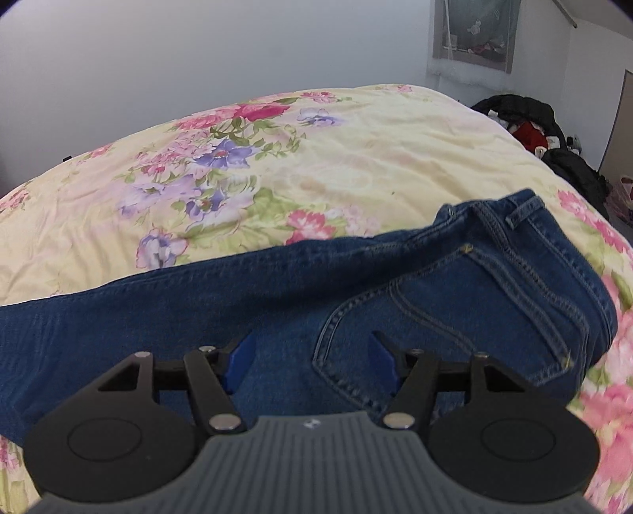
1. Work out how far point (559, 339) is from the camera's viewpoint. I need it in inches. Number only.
6.0
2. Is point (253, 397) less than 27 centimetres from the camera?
yes
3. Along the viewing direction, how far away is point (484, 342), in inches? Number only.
6.8
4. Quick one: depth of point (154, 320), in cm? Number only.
22.8
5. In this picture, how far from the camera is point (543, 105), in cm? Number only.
140.6
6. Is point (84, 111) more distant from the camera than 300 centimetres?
no
